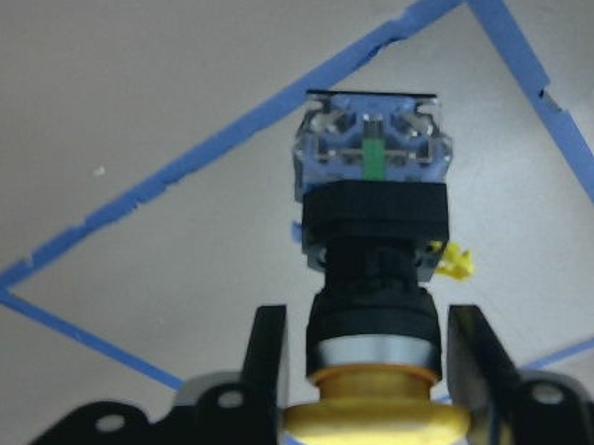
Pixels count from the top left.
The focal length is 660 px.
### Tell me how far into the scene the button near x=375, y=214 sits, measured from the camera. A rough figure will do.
6 in

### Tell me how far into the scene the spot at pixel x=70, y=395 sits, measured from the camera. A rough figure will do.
14 in

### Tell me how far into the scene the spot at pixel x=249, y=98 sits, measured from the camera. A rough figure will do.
9 in

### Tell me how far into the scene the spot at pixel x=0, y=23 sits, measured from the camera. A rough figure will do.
8 in

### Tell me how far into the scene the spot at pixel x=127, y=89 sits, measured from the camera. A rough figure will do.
9 in

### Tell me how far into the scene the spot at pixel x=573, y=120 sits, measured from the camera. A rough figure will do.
10 in

